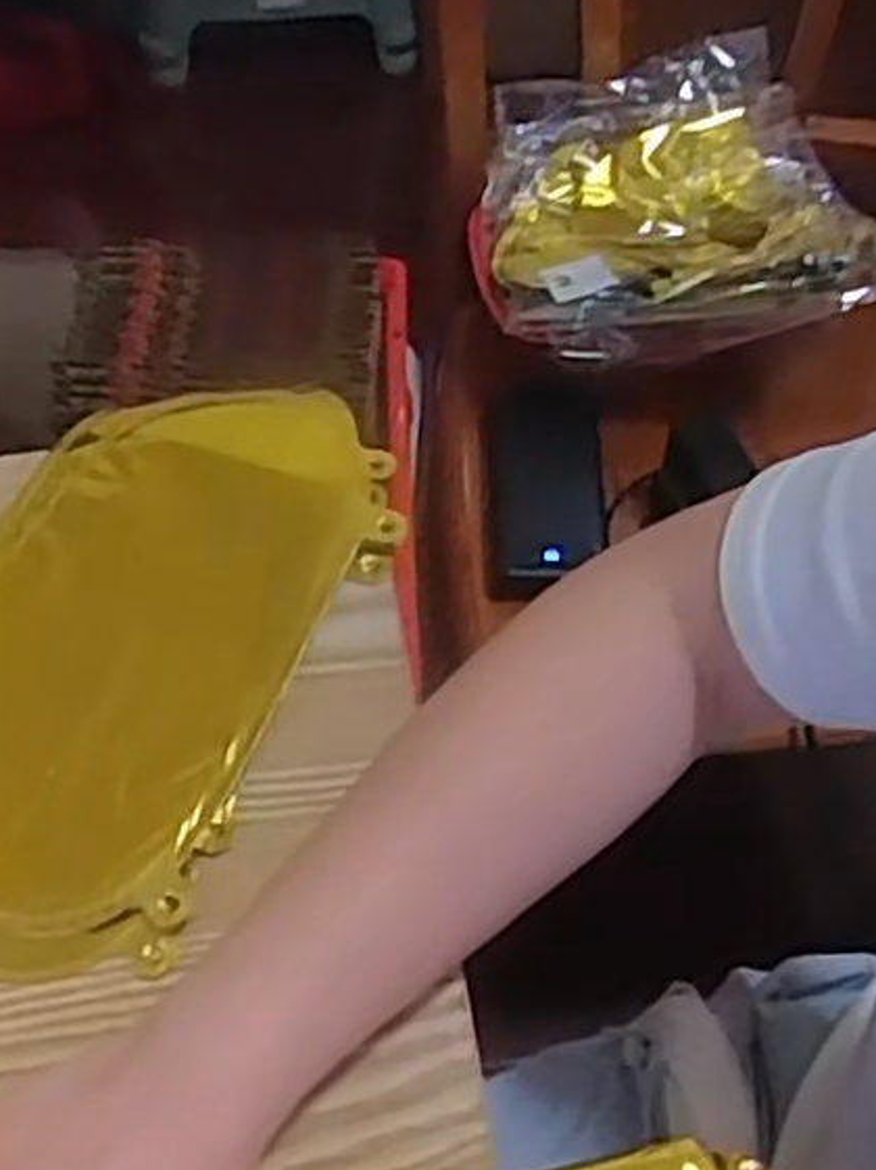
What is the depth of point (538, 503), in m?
0.905
